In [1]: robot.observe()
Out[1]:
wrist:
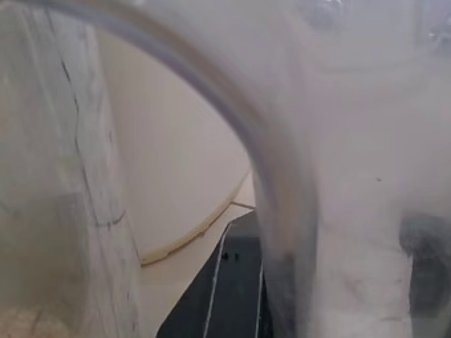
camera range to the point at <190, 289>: 7.0 cm
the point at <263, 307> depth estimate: 6.6 cm
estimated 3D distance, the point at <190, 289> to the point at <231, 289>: 0.6 cm
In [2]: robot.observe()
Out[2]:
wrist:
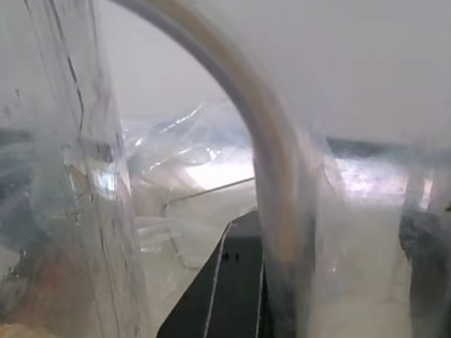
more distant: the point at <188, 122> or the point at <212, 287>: the point at <188, 122>
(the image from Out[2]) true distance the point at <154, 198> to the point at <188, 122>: 7.9 cm
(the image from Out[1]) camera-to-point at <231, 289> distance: 6.8 cm
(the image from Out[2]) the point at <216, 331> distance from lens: 6.3 cm
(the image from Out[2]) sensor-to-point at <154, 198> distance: 45.2 cm
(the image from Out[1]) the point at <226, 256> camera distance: 7.3 cm
